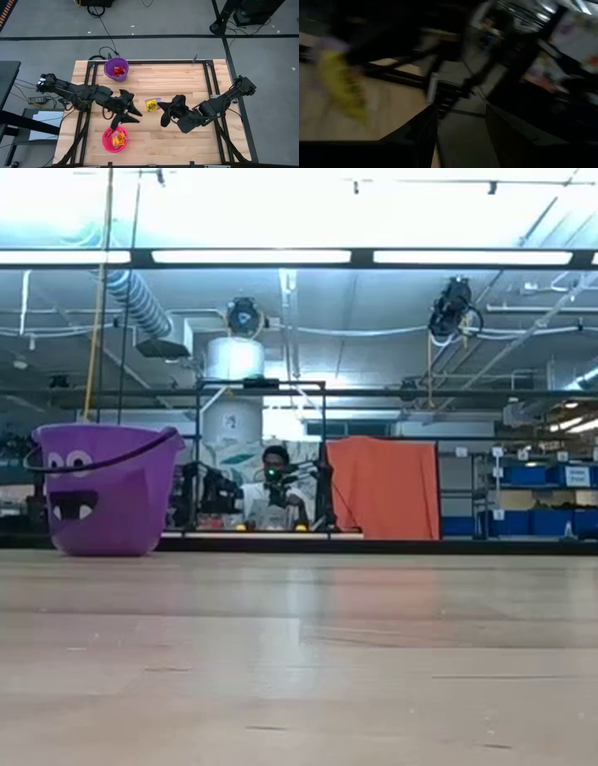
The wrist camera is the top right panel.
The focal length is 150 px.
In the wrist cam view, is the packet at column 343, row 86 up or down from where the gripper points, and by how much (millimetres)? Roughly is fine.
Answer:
5 mm up
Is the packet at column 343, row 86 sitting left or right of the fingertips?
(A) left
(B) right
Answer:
(A)
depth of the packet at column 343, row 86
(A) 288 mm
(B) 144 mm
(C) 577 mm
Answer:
(B)
